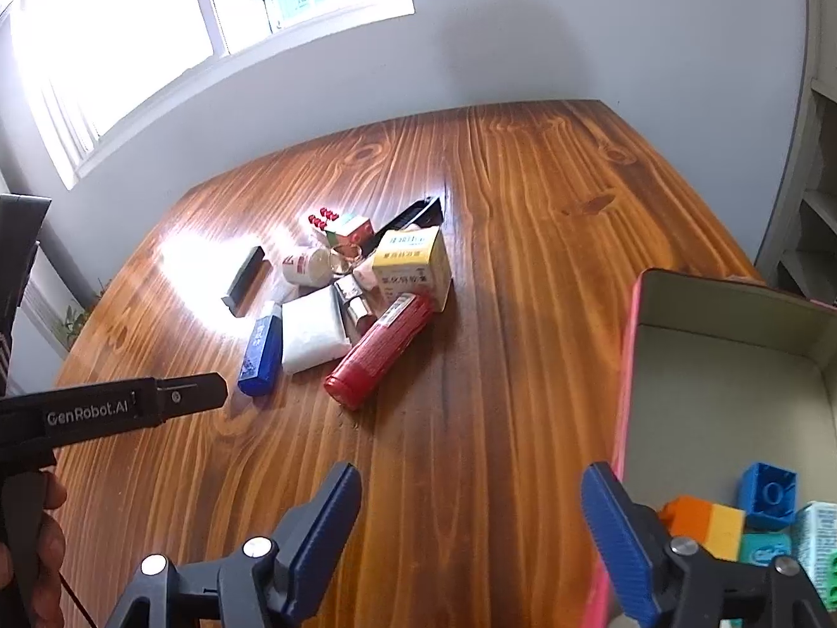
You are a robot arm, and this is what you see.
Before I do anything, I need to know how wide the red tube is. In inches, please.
1.0

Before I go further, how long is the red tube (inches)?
3.7

